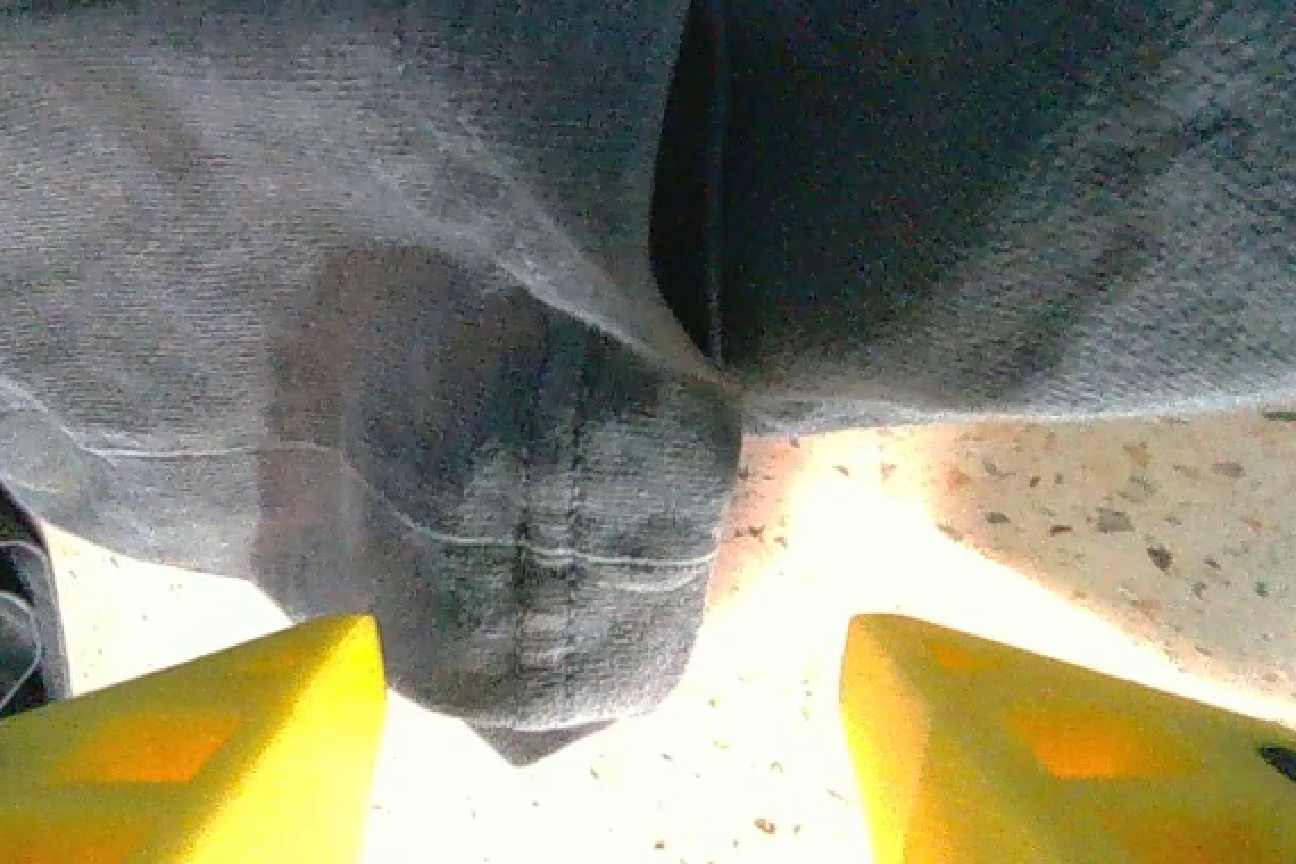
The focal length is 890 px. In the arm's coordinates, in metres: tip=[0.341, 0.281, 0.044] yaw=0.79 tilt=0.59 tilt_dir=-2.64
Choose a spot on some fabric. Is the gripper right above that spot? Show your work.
Fabric: pixel (378, 160)
Going straight down, the gripper lands at: (626, 640)
Error right in the image ≈ -0.020 m
Error up in the image ≈ 0.052 m
Image right, in the arm's axes = (cos(yaw), sin(yaw)) = (cos(0.79), sin(0.79)) = (0.704, 0.710)
Image up, in the arm's axes = (-sin(yaw), cos(yaw)) = (-0.710, 0.704)
Move = error right * image right + error up * image up = -0.020 * (0.704, 0.710) + 0.052 * (-0.710, 0.704) = (-0.051, 0.022) m
Goal = tip + move = (0.341, 0.281) + (-0.051, 0.022) = (0.290, 0.303) m
Distance to move = sqrt((-0.051)^2 + 0.022^2) = 0.056 m
Lined up (within 0.02 m)? 0.056 >= 0.02, so no
